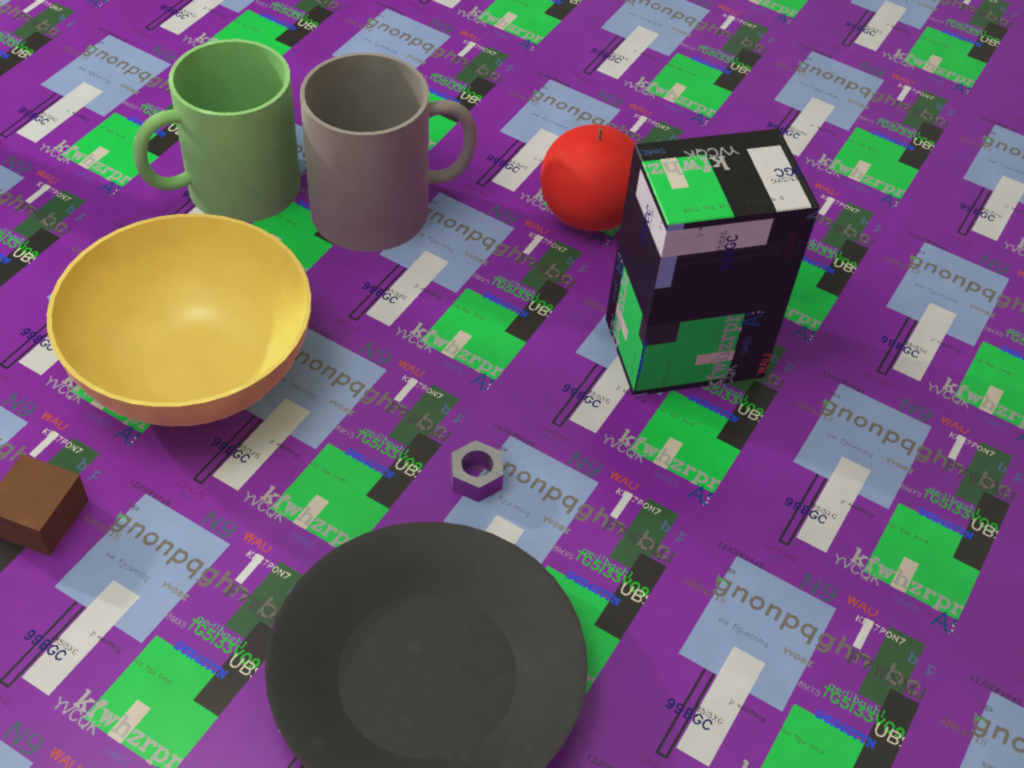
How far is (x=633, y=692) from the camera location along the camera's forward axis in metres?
0.77

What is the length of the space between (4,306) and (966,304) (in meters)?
0.69

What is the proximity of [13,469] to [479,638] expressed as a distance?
30.3 centimetres

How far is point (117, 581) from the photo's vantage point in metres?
0.80

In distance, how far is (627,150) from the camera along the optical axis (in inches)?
37.90

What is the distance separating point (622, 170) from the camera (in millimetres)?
955

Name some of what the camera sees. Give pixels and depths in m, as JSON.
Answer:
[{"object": "box", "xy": [707, 258], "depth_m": 0.811}, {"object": "nut", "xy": [477, 458], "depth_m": 0.859}]

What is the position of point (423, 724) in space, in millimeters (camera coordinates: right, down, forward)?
(-50, 192, 748)

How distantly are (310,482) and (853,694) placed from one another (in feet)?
1.17

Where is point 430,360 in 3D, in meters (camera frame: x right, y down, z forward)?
(-0.056, -0.016, 0.919)

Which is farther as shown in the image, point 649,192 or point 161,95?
point 161,95

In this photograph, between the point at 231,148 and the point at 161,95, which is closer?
the point at 231,148

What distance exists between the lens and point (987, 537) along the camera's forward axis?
0.85 metres

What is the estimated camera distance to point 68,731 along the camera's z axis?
73.8 centimetres

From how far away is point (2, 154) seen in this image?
1.02m

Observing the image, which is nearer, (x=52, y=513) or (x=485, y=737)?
(x=485, y=737)

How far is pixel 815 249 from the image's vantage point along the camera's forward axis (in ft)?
3.31

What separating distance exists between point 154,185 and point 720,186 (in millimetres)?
420
